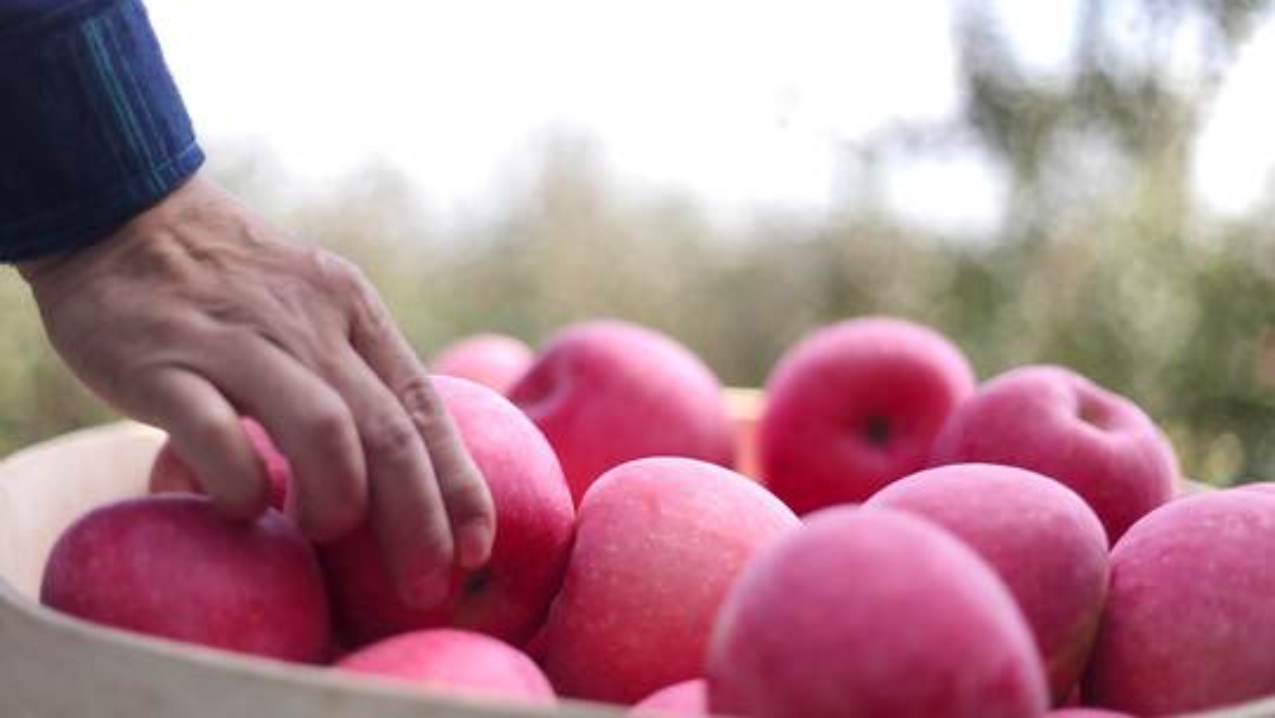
How long is the red apple at x=192, y=577 in reality in m? No need to be exact.
Answer:
About 0.08 m.
Estimate the distance from the camera to the red apple at x=192, y=577. Give it in m. No need to be exact.
Answer:
About 0.64 m.
